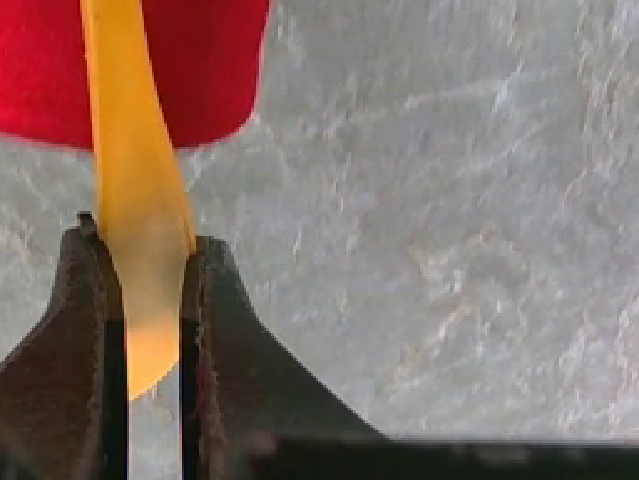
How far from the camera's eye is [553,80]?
8.24 inches

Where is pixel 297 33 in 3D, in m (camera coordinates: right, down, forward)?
(-0.004, -0.037, 0.174)

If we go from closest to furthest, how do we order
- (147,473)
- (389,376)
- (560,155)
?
(147,473)
(560,155)
(389,376)

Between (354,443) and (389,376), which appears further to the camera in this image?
(389,376)

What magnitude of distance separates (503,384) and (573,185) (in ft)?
0.37

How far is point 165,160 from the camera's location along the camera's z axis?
129 mm

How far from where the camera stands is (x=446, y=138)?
0.706ft

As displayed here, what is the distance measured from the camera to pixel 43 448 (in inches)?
2.87

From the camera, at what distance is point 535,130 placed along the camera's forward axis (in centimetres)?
22.3

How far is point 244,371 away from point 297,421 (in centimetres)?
1.2

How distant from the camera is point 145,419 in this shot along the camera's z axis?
8.1cm

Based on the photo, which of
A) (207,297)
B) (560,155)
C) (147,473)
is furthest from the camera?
(560,155)

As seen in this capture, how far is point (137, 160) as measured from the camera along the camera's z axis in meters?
0.13

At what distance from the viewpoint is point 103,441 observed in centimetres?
7.6

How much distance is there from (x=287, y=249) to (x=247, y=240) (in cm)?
1.2

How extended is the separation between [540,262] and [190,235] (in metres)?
0.16

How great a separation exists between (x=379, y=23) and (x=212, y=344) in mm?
96

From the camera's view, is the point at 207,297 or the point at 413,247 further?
the point at 413,247

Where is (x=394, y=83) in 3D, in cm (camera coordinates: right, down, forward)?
(1.4, -3.1, 19.4)

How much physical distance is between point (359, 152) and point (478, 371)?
138 mm

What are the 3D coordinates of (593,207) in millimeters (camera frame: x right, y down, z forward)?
(68, -9, 259)

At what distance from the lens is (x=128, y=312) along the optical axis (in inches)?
4.41

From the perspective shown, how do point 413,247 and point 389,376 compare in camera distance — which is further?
point 389,376
